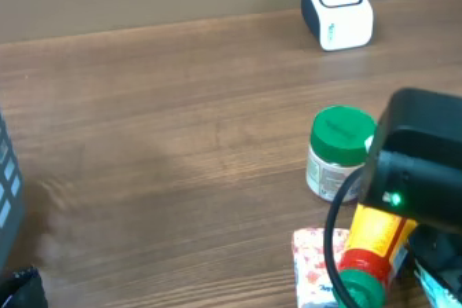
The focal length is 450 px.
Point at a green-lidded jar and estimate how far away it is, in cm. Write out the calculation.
Pixel: (345, 127)
Endpoints: (320, 196), (350, 107)
Span in the image = √((350 − 320)² + (196 − 107)²) = 94 px
Real span ≈ 9.8 cm
Distance = focal length × real span ÷ span in the image = 450 × 9.8 ÷ 94 = 46.9 cm
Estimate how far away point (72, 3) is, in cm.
71.7
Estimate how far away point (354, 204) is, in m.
0.479
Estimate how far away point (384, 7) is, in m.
0.818
